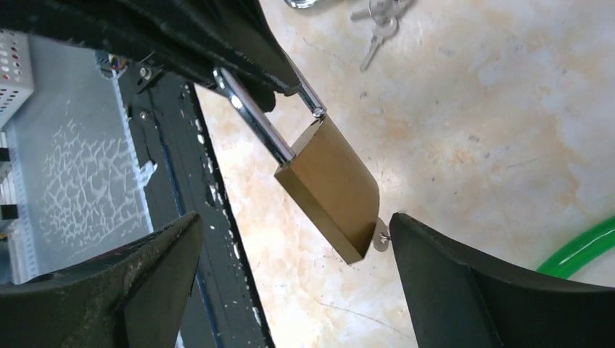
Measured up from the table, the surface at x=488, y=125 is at 0.0 centimetres.
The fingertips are 10.3 centimetres off the table.
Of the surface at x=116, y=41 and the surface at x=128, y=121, the surface at x=116, y=41 is higher.
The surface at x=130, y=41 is 16.9 centimetres above the table.
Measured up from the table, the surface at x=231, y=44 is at 14.9 centimetres.
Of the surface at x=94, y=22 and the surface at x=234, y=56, the surface at x=234, y=56 is lower.
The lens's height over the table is 22.9 centimetres.
